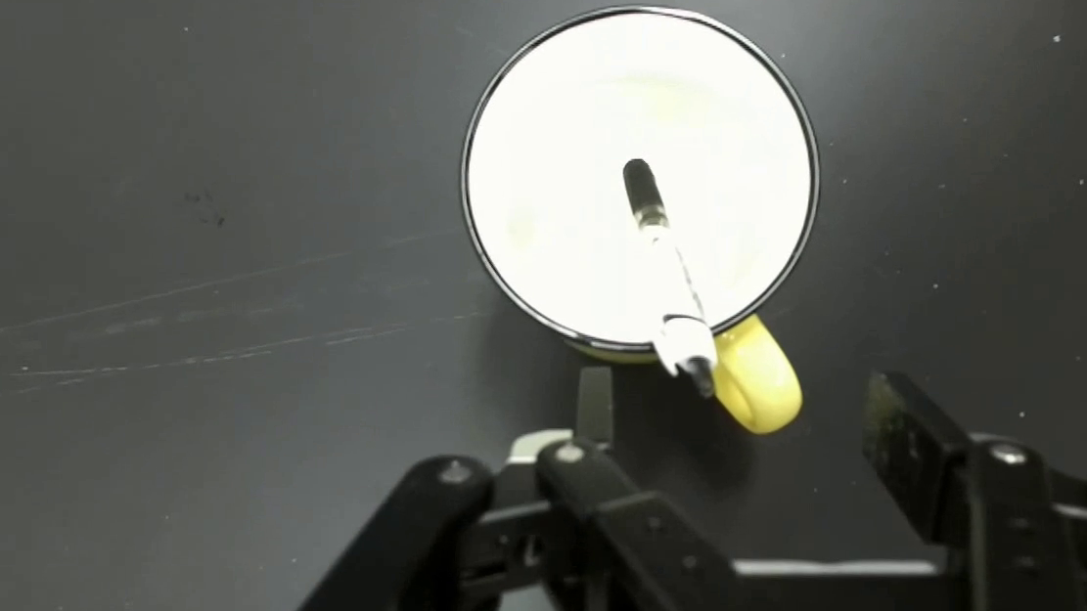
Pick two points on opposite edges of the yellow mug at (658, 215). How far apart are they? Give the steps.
Real size ≈ 9.1 cm
Endpoints: (462, 200), (810, 228)
Size in pixels = √((810 − 462)² + (228 − 200)²) = 349 px
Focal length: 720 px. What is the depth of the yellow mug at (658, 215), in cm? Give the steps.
Depth = focal length × real size / size in pixels = 720 × 9.1 / 349 = 18.8 cm
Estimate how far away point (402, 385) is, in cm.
26.8
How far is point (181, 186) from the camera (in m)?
0.278
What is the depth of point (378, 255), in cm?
27.5
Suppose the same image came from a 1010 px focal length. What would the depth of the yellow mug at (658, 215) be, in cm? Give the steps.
Depth = focal length × real size / size in pixels = 1010 × 9.1 / 349 = 26.3 cm
